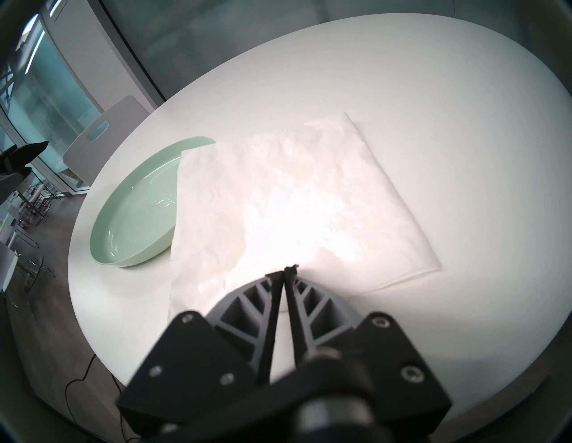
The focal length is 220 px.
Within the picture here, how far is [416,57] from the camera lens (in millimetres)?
275

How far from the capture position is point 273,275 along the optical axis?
0.119m

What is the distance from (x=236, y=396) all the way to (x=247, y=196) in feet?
0.488

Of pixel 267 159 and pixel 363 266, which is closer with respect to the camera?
pixel 363 266

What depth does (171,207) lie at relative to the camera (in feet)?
0.757

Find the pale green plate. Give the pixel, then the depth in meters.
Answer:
(132, 213), 0.256 meters

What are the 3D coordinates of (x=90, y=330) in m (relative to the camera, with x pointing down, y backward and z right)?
(0.106, -0.168, -0.182)

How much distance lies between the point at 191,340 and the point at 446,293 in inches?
4.72

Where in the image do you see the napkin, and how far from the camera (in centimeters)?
(294, 192), 17.0 centimeters

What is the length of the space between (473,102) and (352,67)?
0.645 feet

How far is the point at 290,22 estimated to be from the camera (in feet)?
2.335

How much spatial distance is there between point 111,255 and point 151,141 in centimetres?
30.3

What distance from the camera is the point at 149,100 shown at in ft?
3.609

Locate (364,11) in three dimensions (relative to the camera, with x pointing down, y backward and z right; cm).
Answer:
(-70.7, -59.8, 28.1)

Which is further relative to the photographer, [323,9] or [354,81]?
[323,9]

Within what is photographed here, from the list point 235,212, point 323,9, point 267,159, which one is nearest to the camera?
point 235,212

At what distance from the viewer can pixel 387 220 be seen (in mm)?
137

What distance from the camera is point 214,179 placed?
20.1cm

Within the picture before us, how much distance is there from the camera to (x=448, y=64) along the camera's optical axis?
9.36 inches
